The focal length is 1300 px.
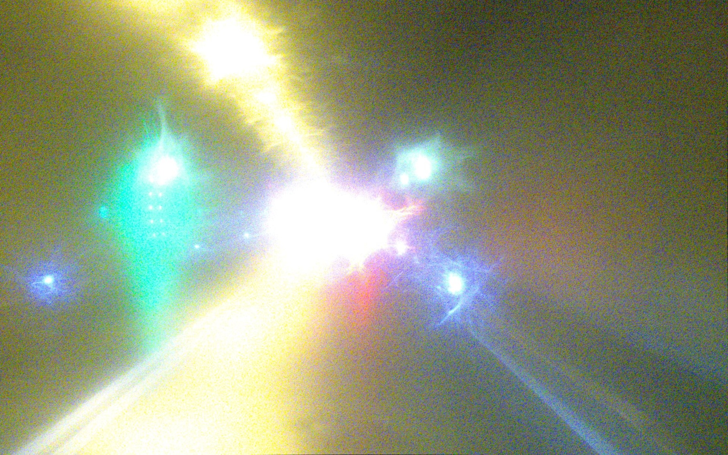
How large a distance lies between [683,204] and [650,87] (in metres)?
1.87

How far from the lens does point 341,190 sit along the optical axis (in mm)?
36378

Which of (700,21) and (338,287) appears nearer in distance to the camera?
(700,21)

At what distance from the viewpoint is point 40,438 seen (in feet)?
27.7

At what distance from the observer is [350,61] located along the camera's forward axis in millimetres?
32848

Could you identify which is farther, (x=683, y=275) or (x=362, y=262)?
(x=362, y=262)

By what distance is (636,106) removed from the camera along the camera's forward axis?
15.2m

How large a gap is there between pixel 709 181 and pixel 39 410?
275 inches

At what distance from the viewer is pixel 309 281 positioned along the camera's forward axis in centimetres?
3640

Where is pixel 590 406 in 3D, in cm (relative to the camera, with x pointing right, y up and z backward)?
(173, -138, -981)

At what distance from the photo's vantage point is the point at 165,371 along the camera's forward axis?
1198 centimetres

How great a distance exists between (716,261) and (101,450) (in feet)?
18.7

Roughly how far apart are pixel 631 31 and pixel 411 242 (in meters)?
22.0

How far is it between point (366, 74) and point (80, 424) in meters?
24.8

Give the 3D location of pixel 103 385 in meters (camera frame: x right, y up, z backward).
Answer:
(-1.95, -1.23, -9.85)

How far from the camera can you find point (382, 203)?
120 ft

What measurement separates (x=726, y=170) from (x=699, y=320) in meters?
1.55

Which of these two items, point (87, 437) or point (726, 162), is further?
point (726, 162)

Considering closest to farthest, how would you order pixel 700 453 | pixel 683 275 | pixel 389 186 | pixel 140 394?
pixel 700 453 < pixel 140 394 < pixel 683 275 < pixel 389 186

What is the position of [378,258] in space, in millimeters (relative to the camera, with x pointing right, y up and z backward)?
(474, -1006, -36546)

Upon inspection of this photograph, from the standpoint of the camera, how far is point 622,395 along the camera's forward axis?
9928 millimetres

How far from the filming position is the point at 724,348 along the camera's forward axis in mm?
11159

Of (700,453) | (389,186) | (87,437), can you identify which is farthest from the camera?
(389,186)
